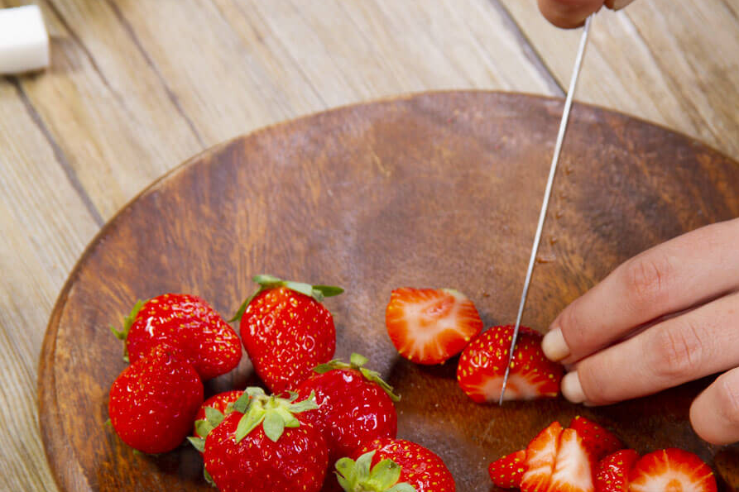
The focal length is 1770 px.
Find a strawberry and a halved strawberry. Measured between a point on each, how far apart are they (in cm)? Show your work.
Strawberry: at (268, 466), depth ~ 47.8 cm
Halved strawberry: at (494, 366), depth ~ 52.3 cm
Offset in the image plane ~ 6.9 cm
Depth offset = 52.3 - 47.8 = 4.5 cm
Straight-line distance = sqrt(offset in the image plane**2 + depth offset**2) = sqrt(6.9**2 + 4.5**2) = 8.2 cm
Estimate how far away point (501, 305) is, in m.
0.552
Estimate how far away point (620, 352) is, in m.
0.517
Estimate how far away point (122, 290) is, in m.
0.545
